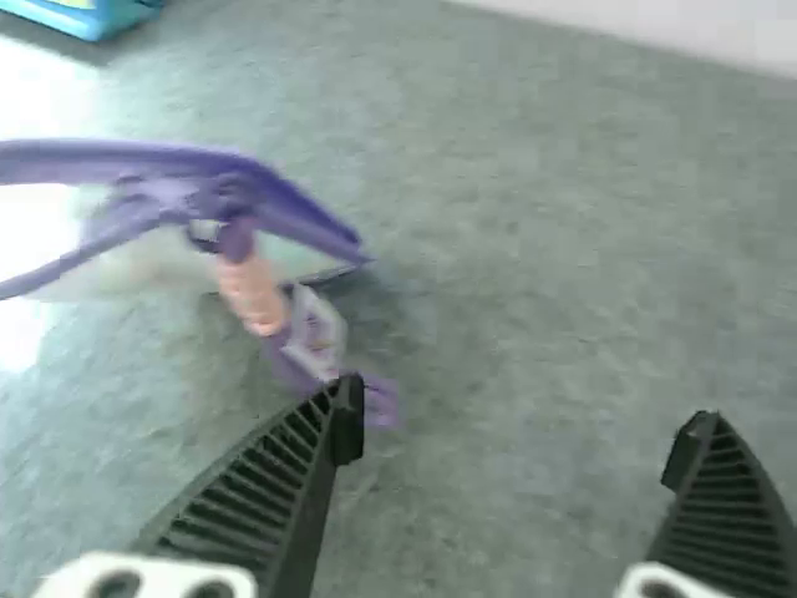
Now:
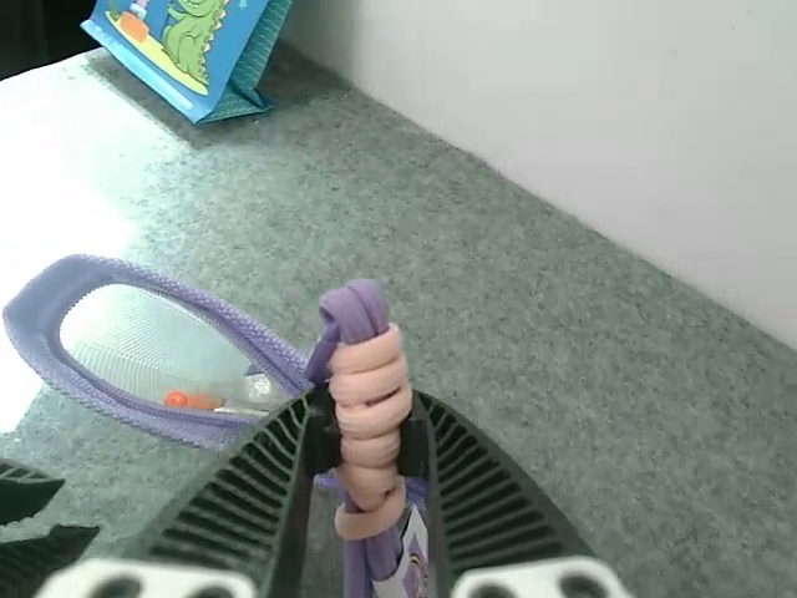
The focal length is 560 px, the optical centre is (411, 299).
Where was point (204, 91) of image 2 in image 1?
[91, 5]
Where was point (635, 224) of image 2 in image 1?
[565, 3]
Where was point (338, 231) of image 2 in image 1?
[264, 103]
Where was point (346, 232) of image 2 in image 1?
[273, 102]
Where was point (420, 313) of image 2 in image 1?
[366, 158]
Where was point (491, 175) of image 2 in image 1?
[407, 2]
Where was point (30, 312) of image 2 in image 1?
out of view
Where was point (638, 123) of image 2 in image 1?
out of view
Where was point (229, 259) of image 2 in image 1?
hidden
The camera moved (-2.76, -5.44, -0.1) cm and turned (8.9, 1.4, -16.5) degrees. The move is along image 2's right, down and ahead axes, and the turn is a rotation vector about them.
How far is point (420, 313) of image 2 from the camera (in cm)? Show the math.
Match in image 1: (366, 158)
Lens distortion: small
Corrected for the turn = (366, 158) rotated by (-8.9, -1.4, 16.5) degrees = (382, 238)
Disparity in y = 238 − 313 = -75 px
Pixels from centre = 238 − 299 = -61 px
Depth = (focal length × move down − pixels from centre × move ahead) ÷ disparity = (560 × (-5.44) − (-61) × (-0.1)) ÷ (-75) = (-3046.4 − 6.1) ÷ (-75) = -3052.5 ÷ (-75) = 40.7 cm
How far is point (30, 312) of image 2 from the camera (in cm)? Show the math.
Match in image 1: out of view, so can't triangulate
Depth ≈ 15.2 cm
